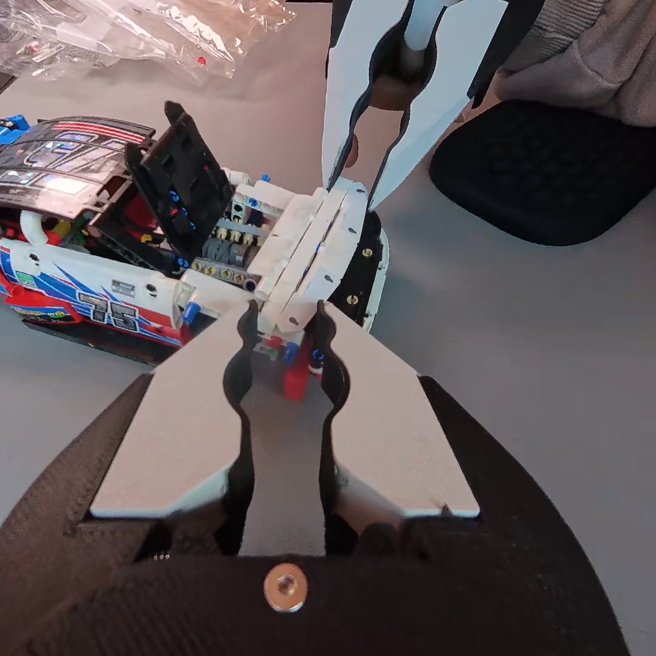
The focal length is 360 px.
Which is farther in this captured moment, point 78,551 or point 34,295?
point 34,295

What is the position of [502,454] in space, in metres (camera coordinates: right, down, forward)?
(0.035, 0.026, 0.078)

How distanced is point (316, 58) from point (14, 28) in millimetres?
299

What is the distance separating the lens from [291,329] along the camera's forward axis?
150 millimetres

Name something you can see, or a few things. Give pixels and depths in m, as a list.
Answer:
- white panel assembly (331, 257): 0.169 m

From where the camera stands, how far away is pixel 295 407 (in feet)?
0.590

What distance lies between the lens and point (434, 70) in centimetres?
18.0

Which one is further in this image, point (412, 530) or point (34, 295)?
point (34, 295)

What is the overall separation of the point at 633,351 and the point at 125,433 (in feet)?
0.814

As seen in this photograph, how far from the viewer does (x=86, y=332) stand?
184 millimetres

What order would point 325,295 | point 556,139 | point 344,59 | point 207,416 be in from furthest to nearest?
point 556,139 > point 344,59 > point 325,295 > point 207,416

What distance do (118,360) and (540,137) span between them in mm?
323

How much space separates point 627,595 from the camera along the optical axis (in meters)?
0.151

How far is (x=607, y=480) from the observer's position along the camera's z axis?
0.175 metres

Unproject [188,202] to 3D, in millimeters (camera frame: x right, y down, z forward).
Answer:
(-65, -56, 160)

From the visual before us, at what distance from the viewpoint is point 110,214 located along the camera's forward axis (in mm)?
153

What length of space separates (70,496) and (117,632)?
0.091ft

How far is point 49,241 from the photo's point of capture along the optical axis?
166mm
